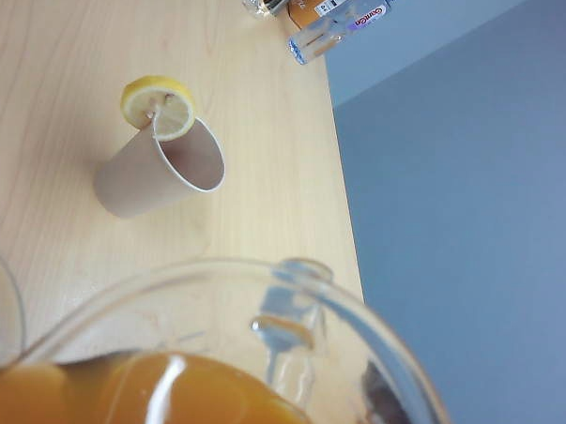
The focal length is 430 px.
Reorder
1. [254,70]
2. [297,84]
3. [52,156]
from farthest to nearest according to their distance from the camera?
1. [297,84]
2. [254,70]
3. [52,156]

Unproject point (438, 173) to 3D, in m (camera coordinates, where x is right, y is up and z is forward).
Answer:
(0.703, 0.176, 1.918)

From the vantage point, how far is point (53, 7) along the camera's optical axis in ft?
1.34

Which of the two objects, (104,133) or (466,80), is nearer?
(104,133)

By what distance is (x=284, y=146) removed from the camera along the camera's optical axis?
69.8 centimetres

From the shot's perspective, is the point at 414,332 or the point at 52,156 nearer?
the point at 52,156

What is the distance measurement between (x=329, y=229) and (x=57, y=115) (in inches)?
18.21

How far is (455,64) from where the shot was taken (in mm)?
2184

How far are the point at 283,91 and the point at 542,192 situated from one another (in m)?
1.29

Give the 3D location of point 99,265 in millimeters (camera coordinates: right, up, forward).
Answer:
(-147, -43, 347)

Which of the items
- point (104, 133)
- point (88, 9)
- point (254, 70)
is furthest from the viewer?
point (254, 70)

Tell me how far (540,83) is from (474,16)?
1.813ft

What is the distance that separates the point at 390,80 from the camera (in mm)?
2406

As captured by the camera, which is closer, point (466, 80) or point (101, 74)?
point (101, 74)

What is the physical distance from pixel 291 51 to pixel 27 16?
58.2cm

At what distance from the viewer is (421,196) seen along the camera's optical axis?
191.2 centimetres

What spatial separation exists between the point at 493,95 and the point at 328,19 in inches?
55.44

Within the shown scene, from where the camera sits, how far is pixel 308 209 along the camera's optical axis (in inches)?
26.99

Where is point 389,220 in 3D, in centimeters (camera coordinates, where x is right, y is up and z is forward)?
(48.7, -4.1, 195.1)

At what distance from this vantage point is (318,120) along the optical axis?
0.87 metres

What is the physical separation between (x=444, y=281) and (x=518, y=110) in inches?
32.49

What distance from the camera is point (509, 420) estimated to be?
134.1 cm

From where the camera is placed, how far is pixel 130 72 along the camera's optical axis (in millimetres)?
460
